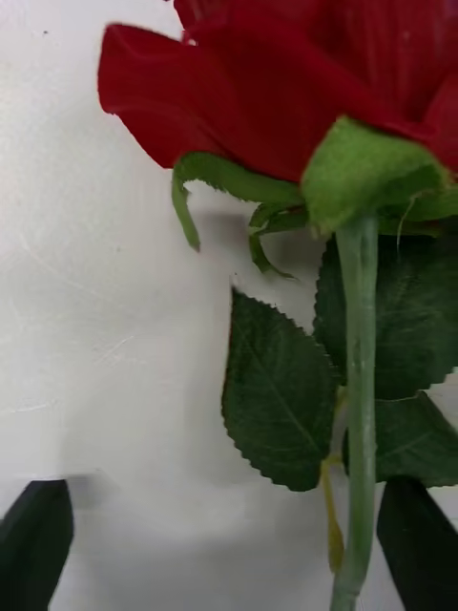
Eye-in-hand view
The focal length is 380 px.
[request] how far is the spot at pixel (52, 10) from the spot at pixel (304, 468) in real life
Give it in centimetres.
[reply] 14.5
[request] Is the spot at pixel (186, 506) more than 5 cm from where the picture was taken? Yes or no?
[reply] yes
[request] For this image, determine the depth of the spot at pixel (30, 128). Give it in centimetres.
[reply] 10.3
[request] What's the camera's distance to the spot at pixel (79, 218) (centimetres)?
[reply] 10.5
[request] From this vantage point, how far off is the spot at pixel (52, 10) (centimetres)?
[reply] 10.2
